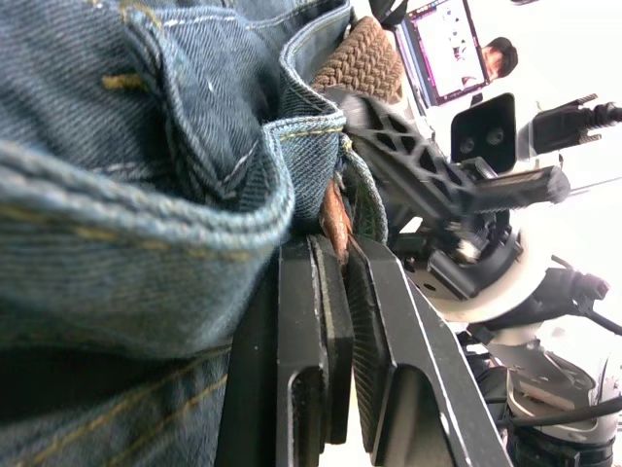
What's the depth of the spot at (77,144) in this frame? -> 70 millimeters
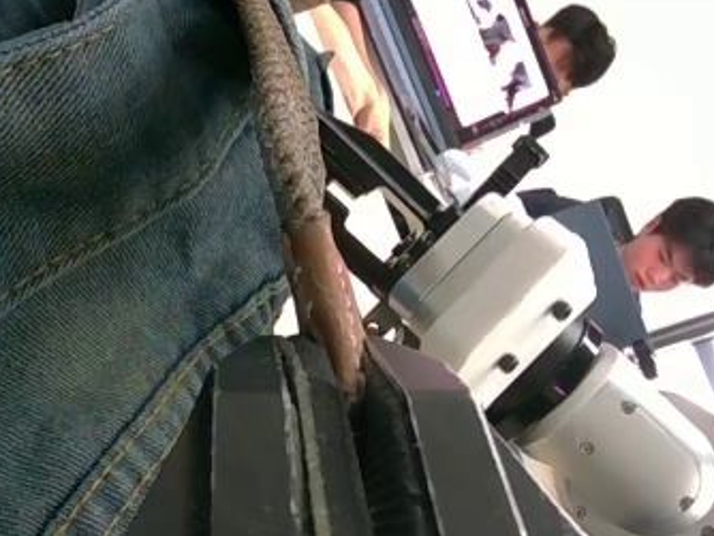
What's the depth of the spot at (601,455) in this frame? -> 272 millimeters
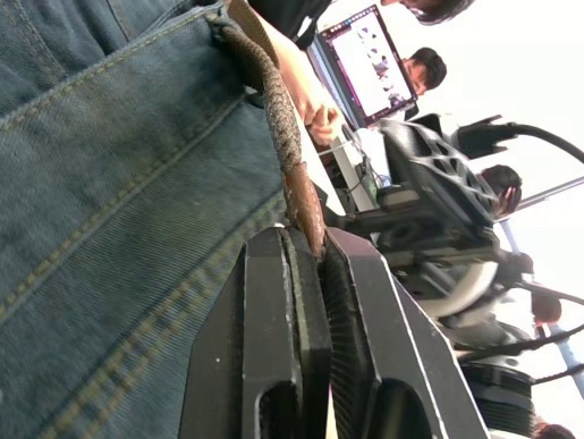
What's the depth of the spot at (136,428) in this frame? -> 136 millimeters
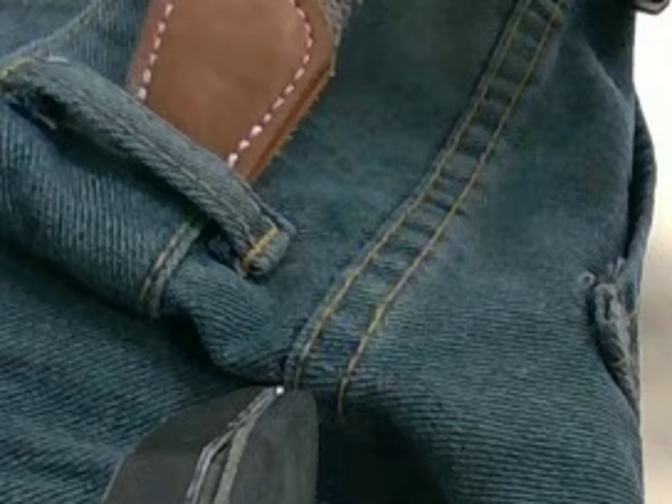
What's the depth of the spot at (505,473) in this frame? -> 141 millimeters
